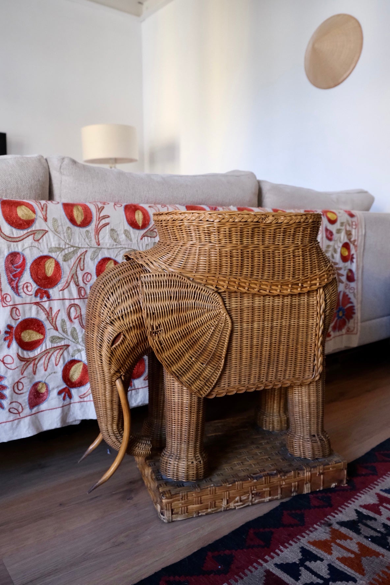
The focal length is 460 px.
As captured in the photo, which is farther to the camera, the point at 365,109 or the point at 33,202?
the point at 365,109

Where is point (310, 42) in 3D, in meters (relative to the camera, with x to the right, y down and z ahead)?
(0.68, -1.47, 2.68)

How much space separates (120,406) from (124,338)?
0.12m

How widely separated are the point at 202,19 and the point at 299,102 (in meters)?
1.26

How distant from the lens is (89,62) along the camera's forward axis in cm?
396

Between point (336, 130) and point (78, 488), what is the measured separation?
2355 mm

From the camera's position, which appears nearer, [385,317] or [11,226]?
[11,226]

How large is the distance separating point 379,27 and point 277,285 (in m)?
2.12

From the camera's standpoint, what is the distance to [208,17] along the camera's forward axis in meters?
3.39

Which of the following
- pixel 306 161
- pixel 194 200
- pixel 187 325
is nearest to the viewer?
pixel 187 325

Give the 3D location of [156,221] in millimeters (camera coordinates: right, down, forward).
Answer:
(-76, -141, 907)

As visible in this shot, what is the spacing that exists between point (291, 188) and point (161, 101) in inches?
109

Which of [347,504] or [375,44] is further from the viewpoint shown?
[375,44]

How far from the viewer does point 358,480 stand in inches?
40.7

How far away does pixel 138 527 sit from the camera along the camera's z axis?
86 centimetres

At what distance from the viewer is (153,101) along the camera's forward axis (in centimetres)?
415

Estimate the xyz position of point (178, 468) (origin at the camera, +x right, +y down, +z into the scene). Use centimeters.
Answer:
(-3, 35, 90)

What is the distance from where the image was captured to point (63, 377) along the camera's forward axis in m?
1.05

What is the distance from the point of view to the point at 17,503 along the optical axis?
93cm

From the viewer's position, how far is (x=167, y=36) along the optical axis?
12.6ft

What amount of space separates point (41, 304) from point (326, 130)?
2.21m

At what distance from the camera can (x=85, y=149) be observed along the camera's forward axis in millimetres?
3459

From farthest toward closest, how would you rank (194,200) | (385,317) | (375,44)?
(375,44) → (385,317) → (194,200)
